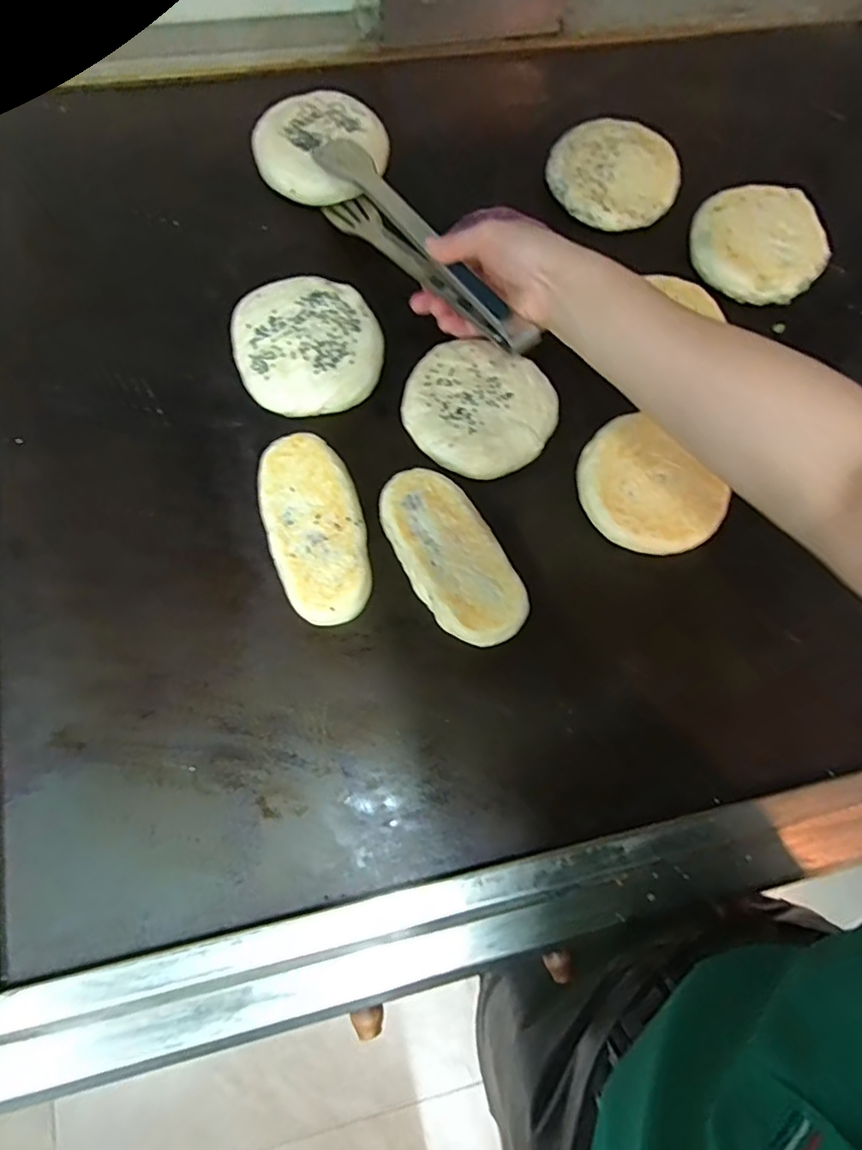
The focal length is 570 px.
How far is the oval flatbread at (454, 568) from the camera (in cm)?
43.2
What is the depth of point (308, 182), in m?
0.509
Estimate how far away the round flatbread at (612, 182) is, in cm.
54.4
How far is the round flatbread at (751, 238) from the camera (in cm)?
52.8
